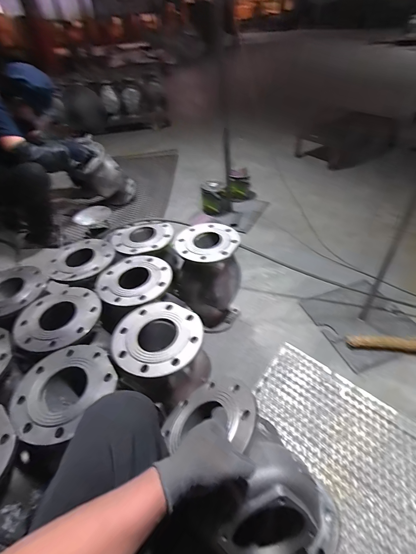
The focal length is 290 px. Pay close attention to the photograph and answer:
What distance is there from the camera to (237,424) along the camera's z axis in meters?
0.50

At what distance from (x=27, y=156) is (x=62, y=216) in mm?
407

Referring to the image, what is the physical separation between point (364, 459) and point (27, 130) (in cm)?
170.9

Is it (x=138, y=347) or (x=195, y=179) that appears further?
(x=195, y=179)

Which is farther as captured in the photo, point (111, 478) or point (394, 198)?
point (394, 198)

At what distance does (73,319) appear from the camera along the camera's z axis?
741 mm

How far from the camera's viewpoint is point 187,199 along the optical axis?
194.7cm

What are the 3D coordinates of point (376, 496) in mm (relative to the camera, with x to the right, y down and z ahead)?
(417, 544, 727)

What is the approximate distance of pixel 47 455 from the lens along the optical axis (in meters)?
0.65

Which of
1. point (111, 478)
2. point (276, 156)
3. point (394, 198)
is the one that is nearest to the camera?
point (111, 478)

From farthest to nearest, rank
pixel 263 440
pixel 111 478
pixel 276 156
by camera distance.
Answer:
pixel 276 156, pixel 263 440, pixel 111 478

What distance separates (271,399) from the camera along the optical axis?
0.90m

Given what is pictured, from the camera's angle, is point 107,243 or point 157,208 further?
point 157,208

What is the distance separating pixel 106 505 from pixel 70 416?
25.8cm

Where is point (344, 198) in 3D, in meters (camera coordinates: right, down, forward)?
(0.788, -0.455, 1.689)

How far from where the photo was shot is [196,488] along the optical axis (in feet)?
1.35

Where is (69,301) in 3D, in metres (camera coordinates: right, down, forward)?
(-0.385, 0.069, 0.813)

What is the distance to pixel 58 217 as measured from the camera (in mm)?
1654

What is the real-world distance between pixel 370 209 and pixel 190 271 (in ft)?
3.91

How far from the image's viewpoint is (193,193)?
202.4cm

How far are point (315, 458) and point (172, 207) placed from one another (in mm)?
1537

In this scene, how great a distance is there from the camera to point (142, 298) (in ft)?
2.66

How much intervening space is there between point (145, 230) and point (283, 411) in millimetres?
736
